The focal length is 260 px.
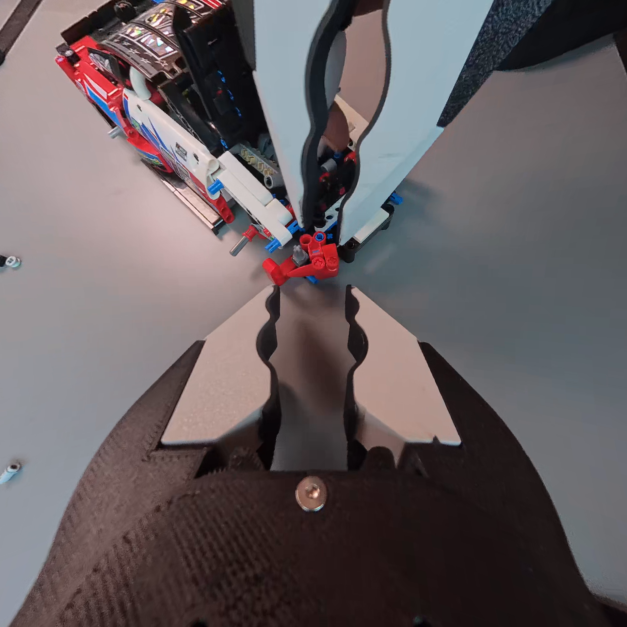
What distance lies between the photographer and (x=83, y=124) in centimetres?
24.0

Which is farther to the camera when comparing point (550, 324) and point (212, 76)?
point (550, 324)

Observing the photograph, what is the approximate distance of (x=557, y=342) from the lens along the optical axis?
5.73 inches

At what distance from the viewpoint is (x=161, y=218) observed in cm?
19.8

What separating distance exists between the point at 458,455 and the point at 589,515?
12.7 cm

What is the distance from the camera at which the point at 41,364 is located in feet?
0.560

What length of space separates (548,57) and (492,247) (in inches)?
7.06

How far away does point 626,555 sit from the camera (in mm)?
116

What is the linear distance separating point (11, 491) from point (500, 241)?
12.75 inches

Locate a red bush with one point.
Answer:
(251, 233)

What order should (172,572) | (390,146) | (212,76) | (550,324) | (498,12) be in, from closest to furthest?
(172,572)
(498,12)
(390,146)
(212,76)
(550,324)

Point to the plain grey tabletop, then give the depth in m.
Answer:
[508,271], 0.161 m

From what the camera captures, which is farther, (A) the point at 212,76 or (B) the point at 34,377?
(B) the point at 34,377

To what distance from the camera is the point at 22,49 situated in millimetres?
287

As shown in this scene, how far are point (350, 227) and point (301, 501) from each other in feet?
0.355

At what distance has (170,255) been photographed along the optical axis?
0.188 m

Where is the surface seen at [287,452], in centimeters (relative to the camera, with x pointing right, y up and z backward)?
(-1.4, -7.5, -14.2)

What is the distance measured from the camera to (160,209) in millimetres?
201

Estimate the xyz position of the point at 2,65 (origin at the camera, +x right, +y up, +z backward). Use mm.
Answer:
(-332, 264, -281)
